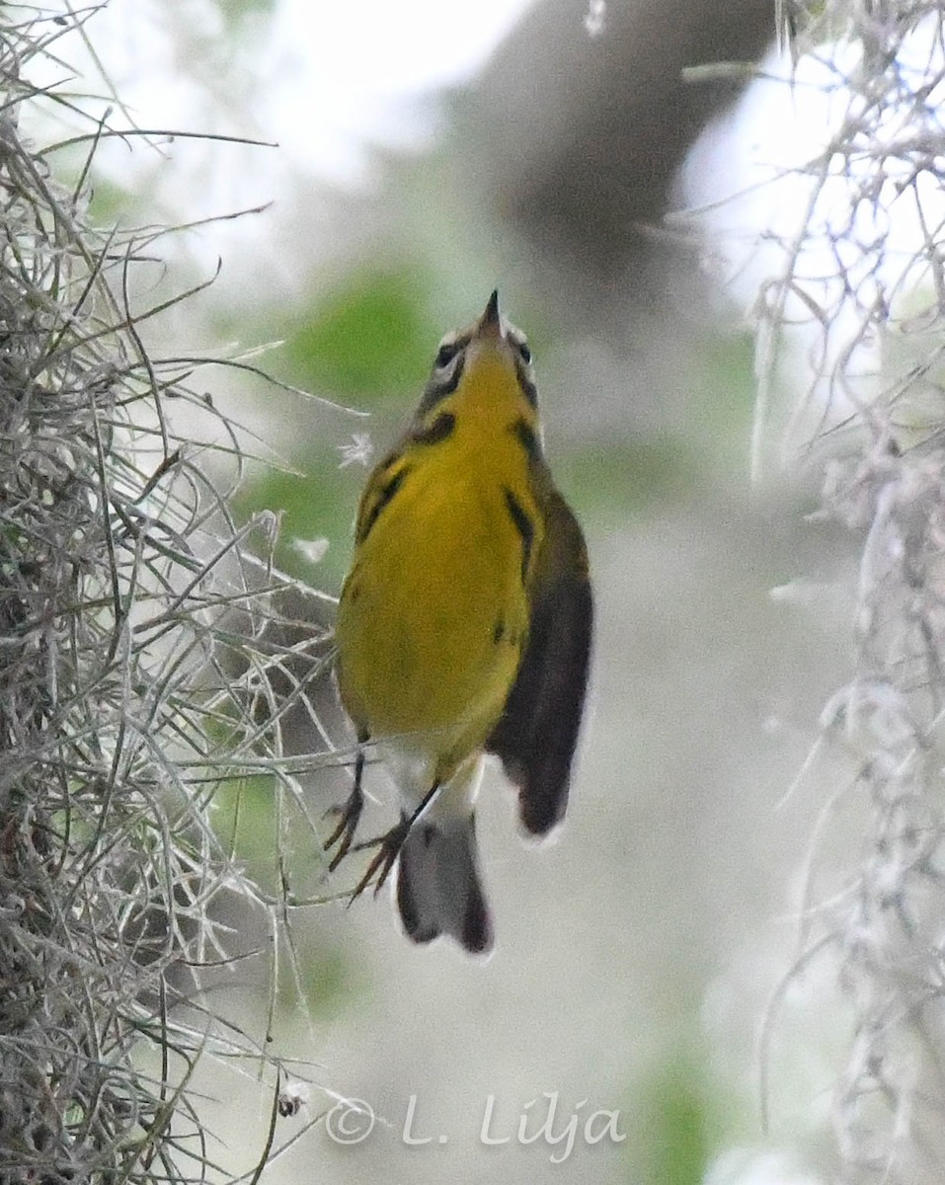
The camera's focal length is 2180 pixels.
nearest pick (the surface at [716, 461], the bird at [462, 628]) - The bird at [462, 628].
depth of the surface at [676, 131] - 41.8 cm.
nearer of the surface at [77, 641] and the surface at [649, 608] - The surface at [77, 641].
measured distance the surface at [649, 608] to the bird at [462, 628] - 6.6 cm.
direct distance the surface at [77, 641]–the surface at [676, 131] - 17.2 cm.
